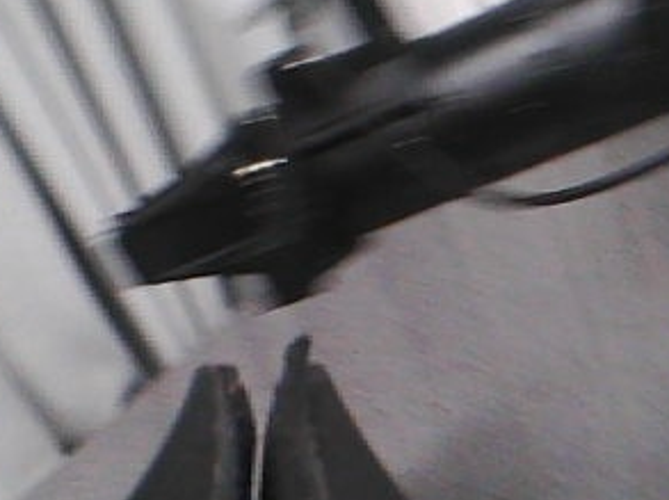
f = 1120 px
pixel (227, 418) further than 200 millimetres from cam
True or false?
false
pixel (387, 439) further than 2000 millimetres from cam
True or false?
false
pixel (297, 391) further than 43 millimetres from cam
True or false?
true
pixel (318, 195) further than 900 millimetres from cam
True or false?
false
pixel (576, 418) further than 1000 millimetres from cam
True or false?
false
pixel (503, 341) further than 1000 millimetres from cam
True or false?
false
